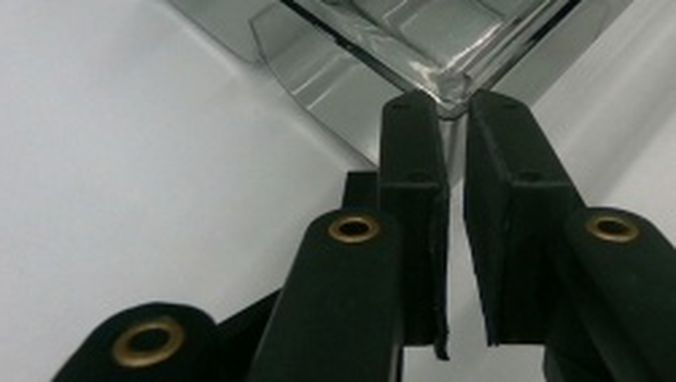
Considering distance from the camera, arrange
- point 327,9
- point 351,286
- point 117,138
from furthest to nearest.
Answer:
point 117,138 > point 327,9 > point 351,286

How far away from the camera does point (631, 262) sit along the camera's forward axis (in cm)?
6.4

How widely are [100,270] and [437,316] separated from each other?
9.4cm

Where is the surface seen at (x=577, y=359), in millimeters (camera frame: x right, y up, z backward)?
(30, -21, -70)

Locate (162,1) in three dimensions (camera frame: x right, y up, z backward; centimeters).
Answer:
(-5.3, 5.8, -18.3)

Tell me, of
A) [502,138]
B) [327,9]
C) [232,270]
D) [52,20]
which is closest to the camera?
[502,138]

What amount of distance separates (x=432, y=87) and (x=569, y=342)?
0.04 meters

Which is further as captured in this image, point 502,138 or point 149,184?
point 149,184

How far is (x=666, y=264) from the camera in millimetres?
63

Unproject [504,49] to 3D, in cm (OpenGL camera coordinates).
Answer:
(3.0, 2.5, -10.1)

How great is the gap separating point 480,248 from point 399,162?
0.02m

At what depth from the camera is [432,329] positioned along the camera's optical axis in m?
0.08

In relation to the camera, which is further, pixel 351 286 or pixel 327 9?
pixel 327 9

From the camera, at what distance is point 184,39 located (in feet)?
0.58

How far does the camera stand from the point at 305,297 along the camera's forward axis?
0.06 m

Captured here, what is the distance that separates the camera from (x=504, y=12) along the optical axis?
16.6 cm

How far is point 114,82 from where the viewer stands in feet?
0.56

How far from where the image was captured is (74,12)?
0.605 ft

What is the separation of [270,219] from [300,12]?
0.173ft

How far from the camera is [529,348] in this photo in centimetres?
12.6

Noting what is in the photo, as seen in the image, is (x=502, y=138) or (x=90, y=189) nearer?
(x=502, y=138)

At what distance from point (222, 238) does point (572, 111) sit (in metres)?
0.10

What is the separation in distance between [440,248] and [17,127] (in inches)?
5.28
